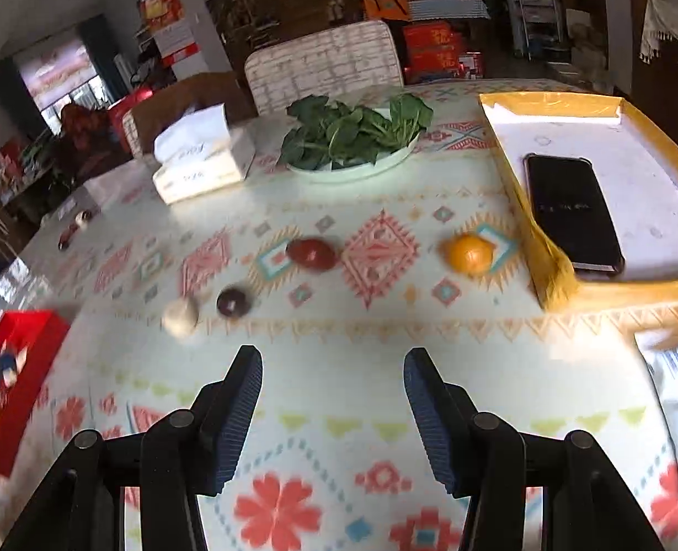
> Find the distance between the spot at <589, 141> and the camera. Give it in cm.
30.9
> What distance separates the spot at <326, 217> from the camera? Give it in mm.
337
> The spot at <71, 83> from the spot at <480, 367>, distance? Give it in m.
6.839
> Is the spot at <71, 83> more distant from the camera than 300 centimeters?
Yes
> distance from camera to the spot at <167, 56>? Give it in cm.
206.4
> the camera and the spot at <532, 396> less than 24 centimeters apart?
Yes
